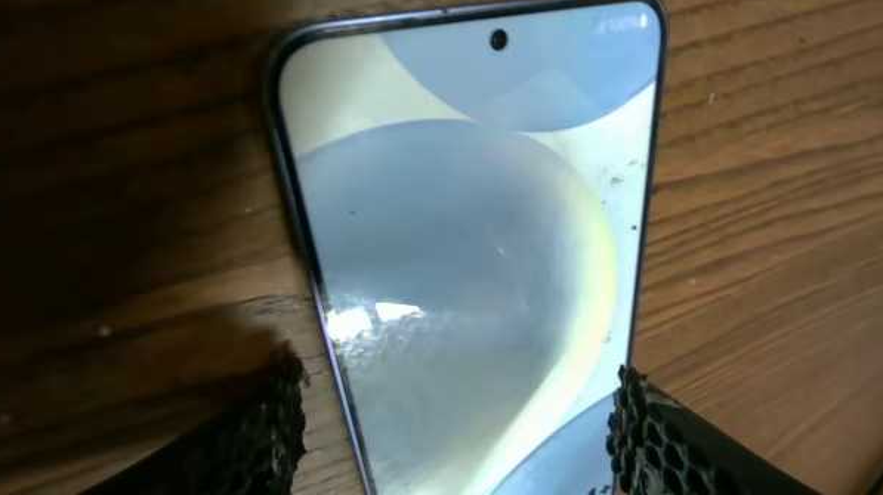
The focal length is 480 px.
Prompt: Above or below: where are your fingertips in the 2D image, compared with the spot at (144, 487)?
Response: above

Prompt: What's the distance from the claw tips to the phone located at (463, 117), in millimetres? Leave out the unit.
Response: 54

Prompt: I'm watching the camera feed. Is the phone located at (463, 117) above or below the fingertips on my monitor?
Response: above

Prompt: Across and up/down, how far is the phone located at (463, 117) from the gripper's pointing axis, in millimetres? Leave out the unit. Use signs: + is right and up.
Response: [2, 53]

